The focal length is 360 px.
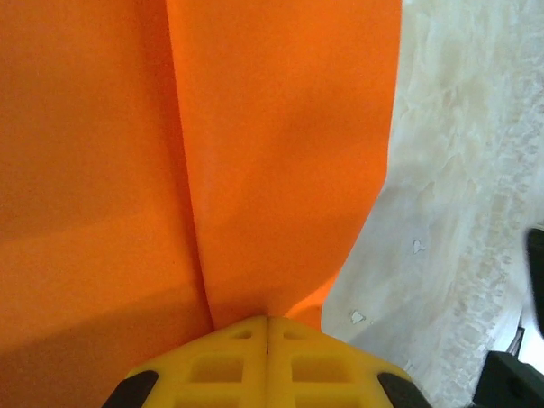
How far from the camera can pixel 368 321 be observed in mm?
144

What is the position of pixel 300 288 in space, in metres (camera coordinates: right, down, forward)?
(0.008, 0.023, 0.096)

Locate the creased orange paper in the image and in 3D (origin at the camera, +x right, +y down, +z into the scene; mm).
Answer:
(279,149), at (2, -12, 80)

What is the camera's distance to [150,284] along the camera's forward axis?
68mm

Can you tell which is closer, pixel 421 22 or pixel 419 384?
pixel 421 22

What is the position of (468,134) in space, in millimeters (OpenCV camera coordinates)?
(104, -37, 188)

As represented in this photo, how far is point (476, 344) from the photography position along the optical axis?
0.318 metres

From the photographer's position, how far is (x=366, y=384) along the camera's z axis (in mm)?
61

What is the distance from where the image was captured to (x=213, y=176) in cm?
7.0

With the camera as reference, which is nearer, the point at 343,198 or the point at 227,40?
the point at 227,40

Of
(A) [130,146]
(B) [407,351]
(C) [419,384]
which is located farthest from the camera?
(C) [419,384]

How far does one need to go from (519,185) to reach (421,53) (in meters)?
0.247

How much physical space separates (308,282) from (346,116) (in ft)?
0.149

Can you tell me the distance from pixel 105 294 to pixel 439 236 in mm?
170

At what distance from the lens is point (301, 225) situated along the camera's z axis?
0.090 meters

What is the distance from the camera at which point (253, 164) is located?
0.248 ft

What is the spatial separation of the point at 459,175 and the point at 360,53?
127mm

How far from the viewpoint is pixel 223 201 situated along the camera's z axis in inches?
2.87
